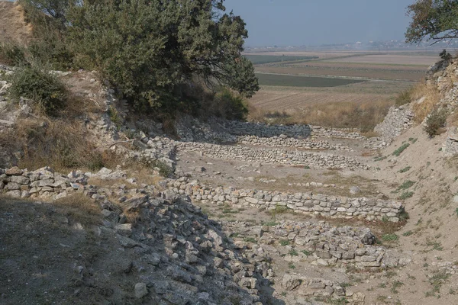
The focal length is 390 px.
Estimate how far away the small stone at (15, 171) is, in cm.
830.5
